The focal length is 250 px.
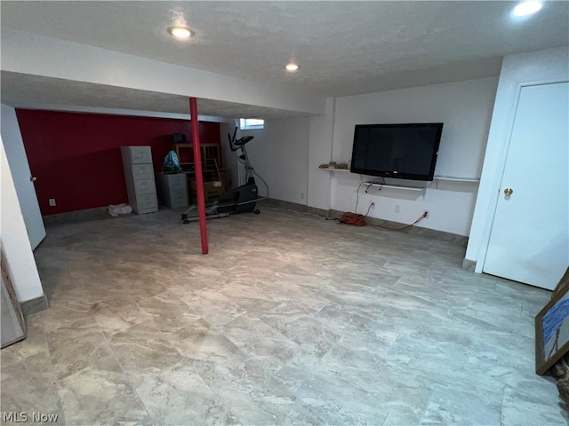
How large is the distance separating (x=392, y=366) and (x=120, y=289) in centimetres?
244

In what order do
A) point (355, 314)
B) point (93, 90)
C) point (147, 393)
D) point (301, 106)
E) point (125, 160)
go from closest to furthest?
point (147, 393) < point (355, 314) < point (93, 90) < point (301, 106) < point (125, 160)

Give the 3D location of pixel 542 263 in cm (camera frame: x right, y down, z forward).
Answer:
(247, 48, 242)

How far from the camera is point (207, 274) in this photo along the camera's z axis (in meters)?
2.75

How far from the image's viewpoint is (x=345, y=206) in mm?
4832

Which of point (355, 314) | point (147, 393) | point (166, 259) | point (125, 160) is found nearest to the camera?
point (147, 393)

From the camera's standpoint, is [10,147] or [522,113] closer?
[522,113]

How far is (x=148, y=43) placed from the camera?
6.84ft

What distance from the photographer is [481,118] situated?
3232 millimetres

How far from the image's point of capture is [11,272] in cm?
195

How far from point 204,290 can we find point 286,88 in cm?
297

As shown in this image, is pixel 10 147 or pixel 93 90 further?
pixel 10 147

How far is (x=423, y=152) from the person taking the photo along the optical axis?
11.5 feet

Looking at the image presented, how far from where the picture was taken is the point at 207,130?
261 inches

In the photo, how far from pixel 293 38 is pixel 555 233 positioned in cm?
289

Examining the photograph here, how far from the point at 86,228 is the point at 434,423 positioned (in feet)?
17.0

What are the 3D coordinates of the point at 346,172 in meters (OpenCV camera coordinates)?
(1.14, -0.75, 4.67)

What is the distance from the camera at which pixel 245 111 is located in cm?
415

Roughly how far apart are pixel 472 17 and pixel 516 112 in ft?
4.13

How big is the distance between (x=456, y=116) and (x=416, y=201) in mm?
1280

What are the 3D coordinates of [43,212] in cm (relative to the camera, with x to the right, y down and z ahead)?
(-432, -1, 453)

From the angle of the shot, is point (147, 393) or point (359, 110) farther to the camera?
point (359, 110)

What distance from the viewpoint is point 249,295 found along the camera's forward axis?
237 centimetres
